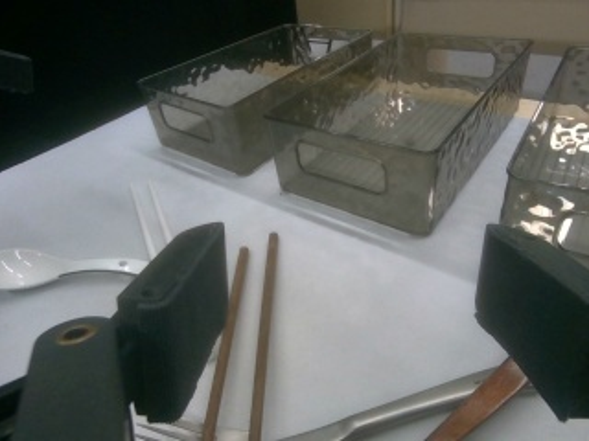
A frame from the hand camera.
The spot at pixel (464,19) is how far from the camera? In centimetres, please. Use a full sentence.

In camera coordinates, the spot at pixel (464,19) has a depth of 55.4 cm.

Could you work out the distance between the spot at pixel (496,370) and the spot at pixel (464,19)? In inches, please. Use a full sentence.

The direct distance between the spot at pixel (496,370) and the spot at pixel (464,19) works out to 20.6 in.

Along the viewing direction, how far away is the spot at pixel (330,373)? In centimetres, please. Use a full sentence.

The distance from the camera to the spot at pixel (330,373) is 23.2 cm.

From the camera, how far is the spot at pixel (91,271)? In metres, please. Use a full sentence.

The spot at pixel (91,271) has a depth from the camera of 0.326 m.

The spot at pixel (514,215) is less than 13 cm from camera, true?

No

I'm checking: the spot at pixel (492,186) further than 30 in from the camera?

No

